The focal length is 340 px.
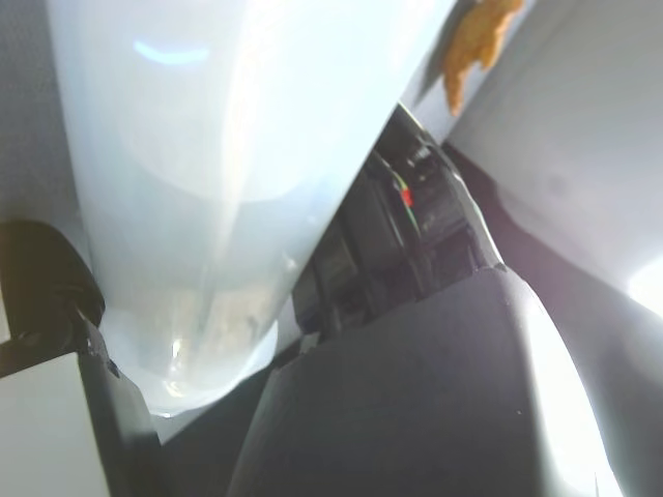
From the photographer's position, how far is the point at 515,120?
1.349 feet

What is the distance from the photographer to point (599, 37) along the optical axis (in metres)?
0.336

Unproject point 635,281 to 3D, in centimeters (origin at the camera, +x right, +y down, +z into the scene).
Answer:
(35.3, 2.9, 41.1)

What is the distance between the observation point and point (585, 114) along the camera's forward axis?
0.374 m

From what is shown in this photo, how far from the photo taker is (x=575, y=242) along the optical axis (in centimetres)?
42.8

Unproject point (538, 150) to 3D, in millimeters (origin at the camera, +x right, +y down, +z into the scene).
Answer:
(229, -131, 411)

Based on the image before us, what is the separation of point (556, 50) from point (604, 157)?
0.132 metres

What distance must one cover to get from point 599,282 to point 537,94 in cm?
24.6

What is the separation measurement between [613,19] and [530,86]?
91 millimetres

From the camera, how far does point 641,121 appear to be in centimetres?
35.3

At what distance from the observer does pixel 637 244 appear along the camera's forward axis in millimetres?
402

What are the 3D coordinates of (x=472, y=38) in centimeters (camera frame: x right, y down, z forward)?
(6.7, -12.1, 18.4)

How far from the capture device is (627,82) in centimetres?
34.3

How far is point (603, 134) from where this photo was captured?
37.4 cm

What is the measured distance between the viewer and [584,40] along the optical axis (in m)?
0.343

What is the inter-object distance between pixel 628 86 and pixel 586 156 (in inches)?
3.08

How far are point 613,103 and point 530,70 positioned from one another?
0.309 feet
